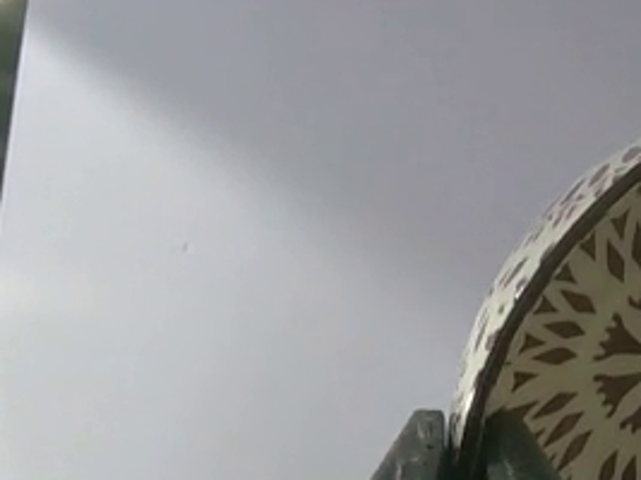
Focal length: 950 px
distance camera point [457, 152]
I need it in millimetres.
~769 millimetres
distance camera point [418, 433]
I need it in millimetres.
~129 millimetres
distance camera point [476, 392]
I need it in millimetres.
~131 millimetres
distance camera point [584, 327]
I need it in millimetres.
~171 millimetres
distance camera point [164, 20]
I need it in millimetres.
~915 millimetres
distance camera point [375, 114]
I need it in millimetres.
~806 millimetres
